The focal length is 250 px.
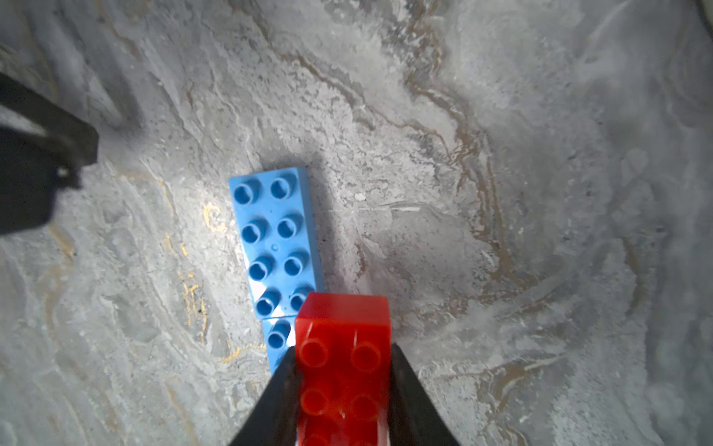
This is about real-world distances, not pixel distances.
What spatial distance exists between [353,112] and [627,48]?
0.132 meters

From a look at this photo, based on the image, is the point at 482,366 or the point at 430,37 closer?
the point at 430,37

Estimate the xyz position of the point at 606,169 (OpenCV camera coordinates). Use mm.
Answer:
(132, -23, 126)

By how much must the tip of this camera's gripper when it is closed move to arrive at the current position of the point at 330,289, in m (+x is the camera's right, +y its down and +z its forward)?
(-0.009, -0.015, 0.041)

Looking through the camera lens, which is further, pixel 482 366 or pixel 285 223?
pixel 482 366

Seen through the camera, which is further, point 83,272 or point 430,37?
point 83,272

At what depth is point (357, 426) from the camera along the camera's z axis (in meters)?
0.079

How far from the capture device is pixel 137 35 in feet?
0.387

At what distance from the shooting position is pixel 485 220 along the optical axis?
13.0cm

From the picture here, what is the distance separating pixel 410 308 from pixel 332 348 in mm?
72

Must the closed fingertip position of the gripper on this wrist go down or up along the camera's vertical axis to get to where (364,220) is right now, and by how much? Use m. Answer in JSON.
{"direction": "up", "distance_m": 0.050}

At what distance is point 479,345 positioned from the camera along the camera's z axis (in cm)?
14.1

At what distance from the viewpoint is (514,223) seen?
0.130 meters

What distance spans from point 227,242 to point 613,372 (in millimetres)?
228

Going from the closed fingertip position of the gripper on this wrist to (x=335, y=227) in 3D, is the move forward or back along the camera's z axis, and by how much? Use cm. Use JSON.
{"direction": "forward", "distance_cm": 3.6}

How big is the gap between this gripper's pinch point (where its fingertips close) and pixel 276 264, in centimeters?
4.8

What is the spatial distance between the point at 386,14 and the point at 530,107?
8.1cm

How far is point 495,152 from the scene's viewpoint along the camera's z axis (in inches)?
4.91

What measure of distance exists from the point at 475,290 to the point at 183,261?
0.522 feet

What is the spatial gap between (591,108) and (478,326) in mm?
117

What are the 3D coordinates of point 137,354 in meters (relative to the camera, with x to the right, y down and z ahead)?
(-0.121, 0.074, 0.145)

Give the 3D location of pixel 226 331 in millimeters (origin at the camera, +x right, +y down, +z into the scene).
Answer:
(-67, 60, 141)

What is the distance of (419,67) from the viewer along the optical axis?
0.390 feet

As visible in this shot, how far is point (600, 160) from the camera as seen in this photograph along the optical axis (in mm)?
125

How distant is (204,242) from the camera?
0.133 meters
